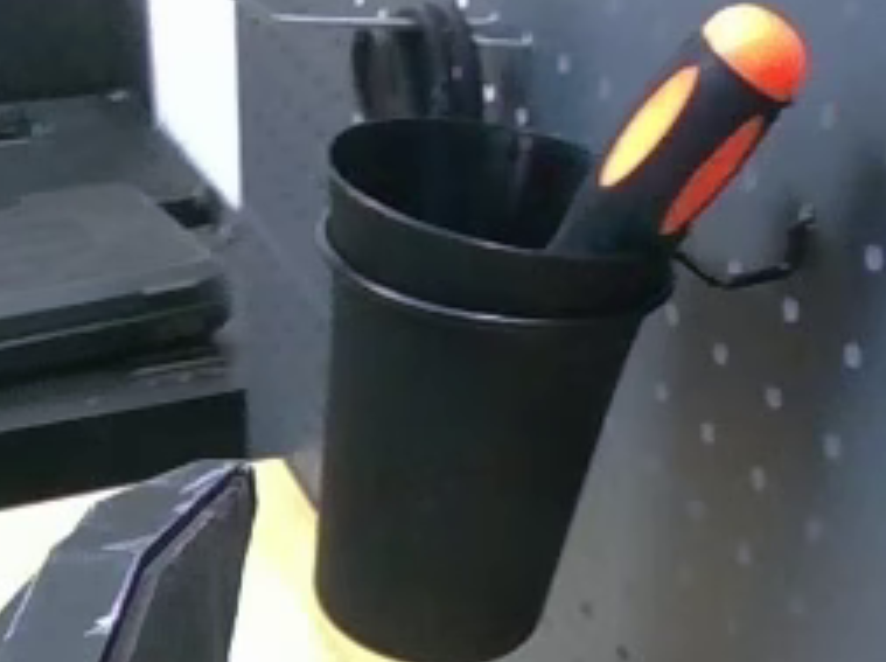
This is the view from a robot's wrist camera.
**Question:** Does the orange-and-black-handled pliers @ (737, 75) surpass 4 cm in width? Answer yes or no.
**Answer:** No

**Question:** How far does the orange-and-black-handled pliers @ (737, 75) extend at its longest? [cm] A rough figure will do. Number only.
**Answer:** 6

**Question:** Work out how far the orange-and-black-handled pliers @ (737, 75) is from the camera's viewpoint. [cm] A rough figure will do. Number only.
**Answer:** 27

